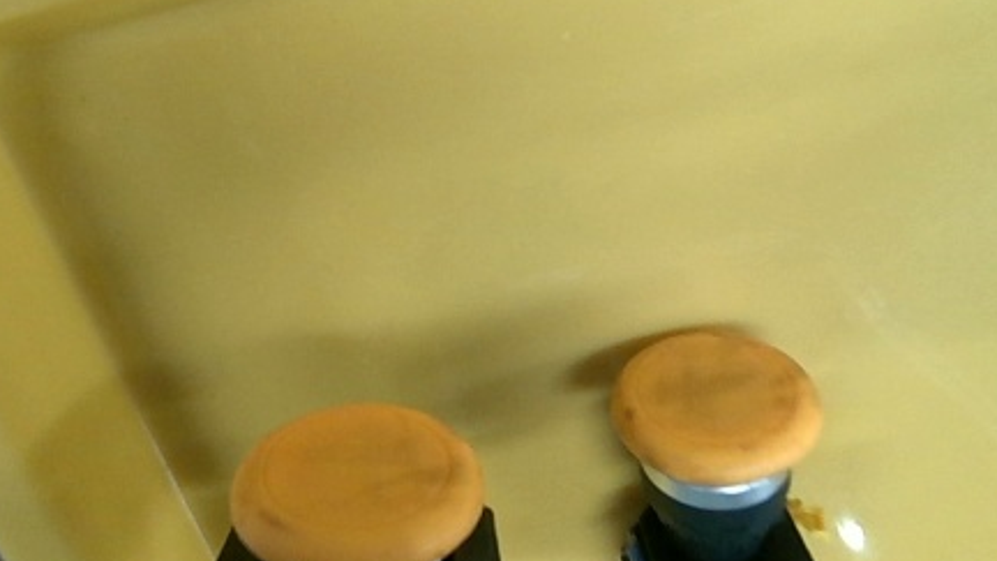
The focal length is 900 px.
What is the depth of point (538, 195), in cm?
17.1
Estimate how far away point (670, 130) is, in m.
0.166
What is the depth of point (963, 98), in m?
0.166
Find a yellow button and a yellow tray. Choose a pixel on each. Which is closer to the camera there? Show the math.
Yellow button: at (358, 492), depth ≈ 13.2 cm
Yellow tray: at (744, 17), depth ≈ 15.7 cm
Comparison: 13.2 < 15.7
Answer: yellow button
